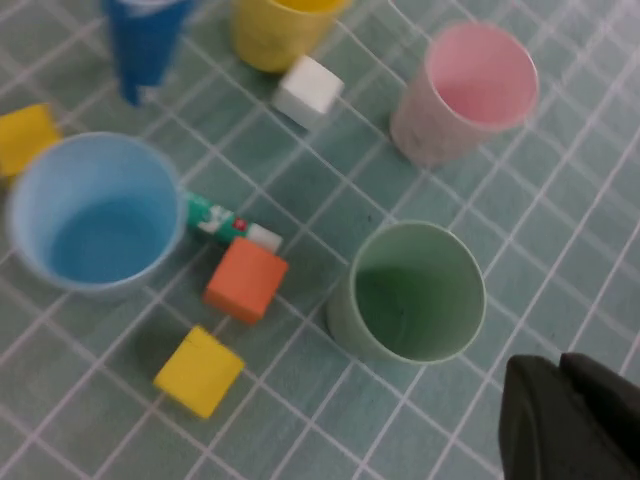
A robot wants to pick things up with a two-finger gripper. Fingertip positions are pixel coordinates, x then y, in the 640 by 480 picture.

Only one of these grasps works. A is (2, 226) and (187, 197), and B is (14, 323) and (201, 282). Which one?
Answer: A

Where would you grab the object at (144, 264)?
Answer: [[26, 275], [185, 251]]

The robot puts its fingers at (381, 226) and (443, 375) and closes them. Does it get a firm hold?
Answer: Yes

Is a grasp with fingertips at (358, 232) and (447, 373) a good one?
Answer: Yes

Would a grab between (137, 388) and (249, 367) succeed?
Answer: Yes

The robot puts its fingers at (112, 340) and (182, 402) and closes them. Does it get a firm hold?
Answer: No

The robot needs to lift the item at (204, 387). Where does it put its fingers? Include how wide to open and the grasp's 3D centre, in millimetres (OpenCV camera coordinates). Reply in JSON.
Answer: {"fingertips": [[165, 345], [232, 406]], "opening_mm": 53, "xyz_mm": [-72, 75, 355]}

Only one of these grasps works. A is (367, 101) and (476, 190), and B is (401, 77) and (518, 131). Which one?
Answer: B

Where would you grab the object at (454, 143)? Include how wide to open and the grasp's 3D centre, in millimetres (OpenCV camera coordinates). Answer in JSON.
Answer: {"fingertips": [[412, 51], [517, 142]], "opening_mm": 90, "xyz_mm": [92, -98, 397]}

